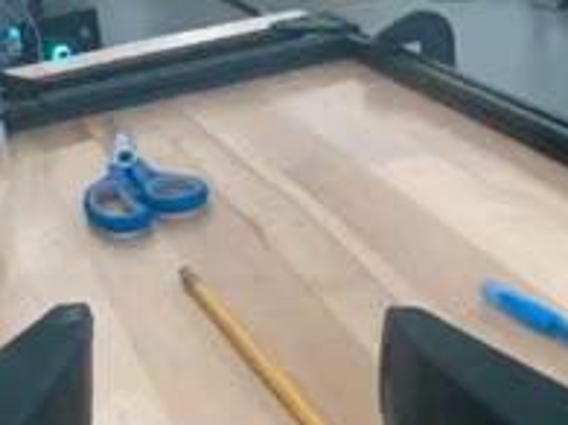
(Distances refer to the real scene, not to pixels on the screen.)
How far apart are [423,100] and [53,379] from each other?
63.3 cm

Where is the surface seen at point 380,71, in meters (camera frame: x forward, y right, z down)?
(0.758, 0.072, -0.111)

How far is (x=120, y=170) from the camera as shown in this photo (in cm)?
58.5

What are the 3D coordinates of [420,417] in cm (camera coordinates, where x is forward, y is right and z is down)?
(9.6, 1.3, 2.0)

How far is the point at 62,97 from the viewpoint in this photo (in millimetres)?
708

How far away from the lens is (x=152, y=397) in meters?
0.404

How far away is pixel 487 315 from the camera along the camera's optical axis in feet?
1.437

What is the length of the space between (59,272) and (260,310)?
0.120 meters

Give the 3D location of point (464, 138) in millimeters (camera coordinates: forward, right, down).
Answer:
(621, 111, -47)

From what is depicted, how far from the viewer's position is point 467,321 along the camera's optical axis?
43.4cm

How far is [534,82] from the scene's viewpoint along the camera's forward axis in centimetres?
276.5

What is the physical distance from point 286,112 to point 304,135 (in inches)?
2.02

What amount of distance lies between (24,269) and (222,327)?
5.27 inches

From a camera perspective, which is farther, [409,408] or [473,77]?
[473,77]

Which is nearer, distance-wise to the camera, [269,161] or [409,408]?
[409,408]

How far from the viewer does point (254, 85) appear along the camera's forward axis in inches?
29.90

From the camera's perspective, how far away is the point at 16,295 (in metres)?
0.482

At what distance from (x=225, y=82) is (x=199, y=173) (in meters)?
0.176

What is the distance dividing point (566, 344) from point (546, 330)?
0.010 metres

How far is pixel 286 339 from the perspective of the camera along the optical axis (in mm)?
434
